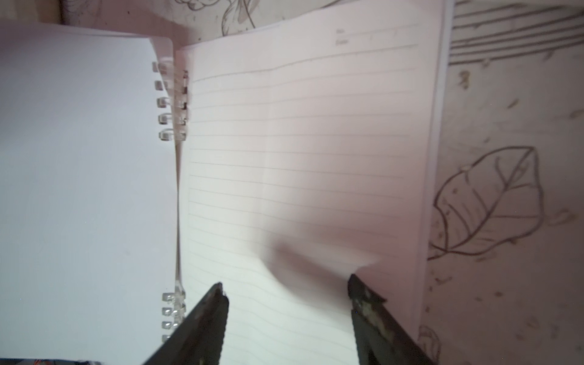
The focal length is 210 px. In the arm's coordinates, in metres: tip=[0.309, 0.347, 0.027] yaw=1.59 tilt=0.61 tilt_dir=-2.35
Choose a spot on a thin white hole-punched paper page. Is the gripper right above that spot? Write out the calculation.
Thin white hole-punched paper page: pixel (303, 204)
Where the gripper would land: (302, 278)
Error right in the image ≈ 0.001 m
Error up in the image ≈ 0.038 m
Image right, in the arm's axes = (cos(yaw), sin(yaw)) = (cos(1.59), sin(1.59)) = (-0.019, 1.000)
Image up, in the arm's axes = (-sin(yaw), cos(yaw)) = (-1.000, -0.019)
Move = error right × image right + error up × image up = 0.001 × (-0.019, 1.000) + 0.038 × (-1.000, -0.019) = (-0.038, 0.000) m
Goal = tip + move = (0.309, 0.347) + (-0.038, 0.000) = (0.271, 0.347) m
Distance to move = √((-0.038)² + 0.000²) = 0.038 m
Lined up (within 0.02 m)? 0.038 ≥ 0.02, so no
